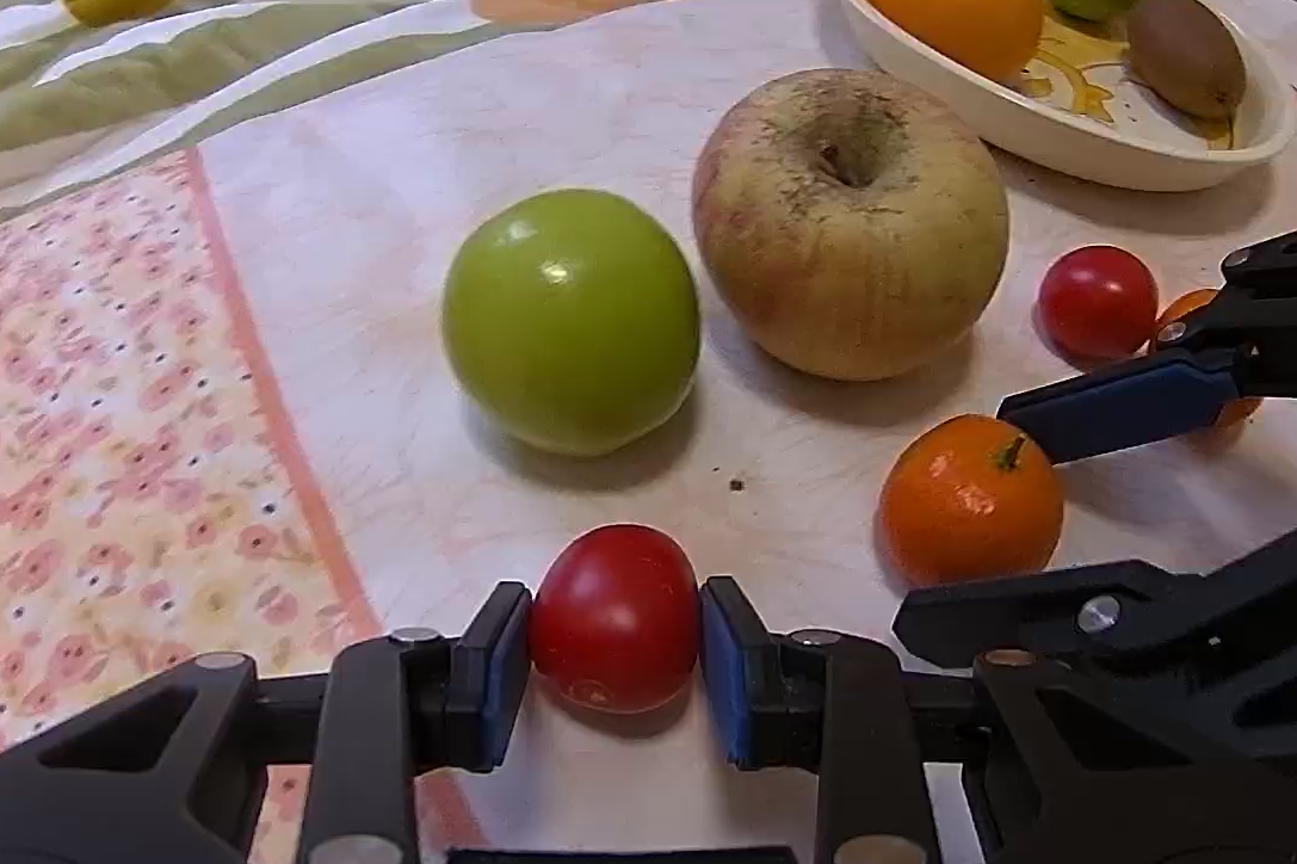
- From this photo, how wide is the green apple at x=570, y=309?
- Around 2.1 in
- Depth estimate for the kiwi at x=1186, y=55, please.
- Around 10.7 in
